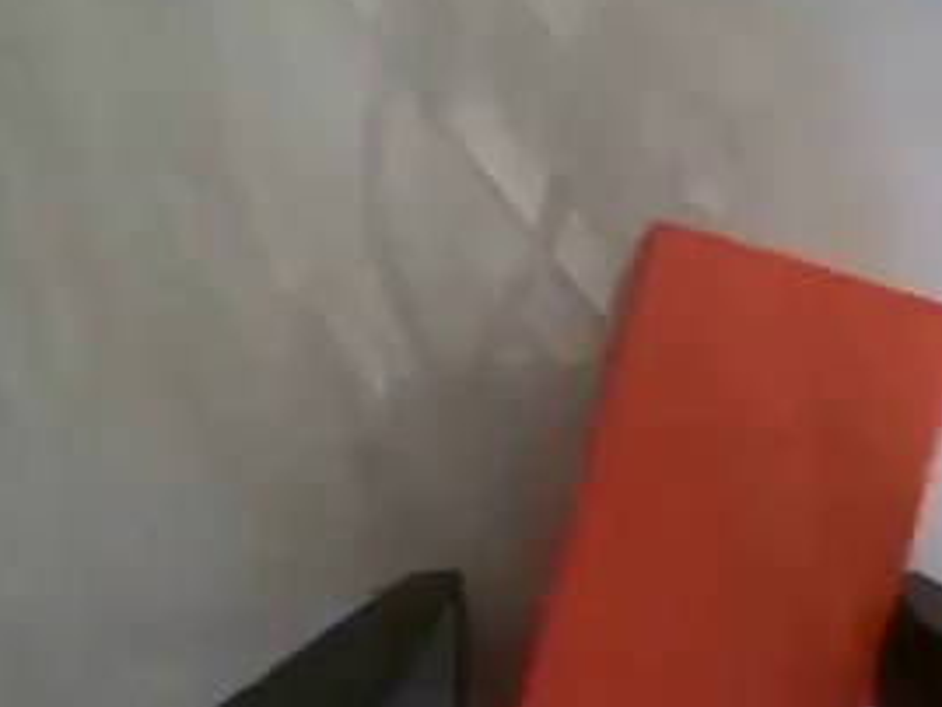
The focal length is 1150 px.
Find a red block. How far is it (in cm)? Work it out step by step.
Location: (779, 365)
Endpoints: (561, 563), (878, 650)
Size in pixels = √((878 - 561)² + (650 - 563)²) = 329 px
Real size ≈ 2.8 cm
Distance = focal length · real size / size in pixels = 1150 · 2.8 / 329 = 9.8 cm
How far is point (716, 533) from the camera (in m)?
0.096
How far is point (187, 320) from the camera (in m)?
0.107
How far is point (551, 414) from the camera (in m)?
0.109
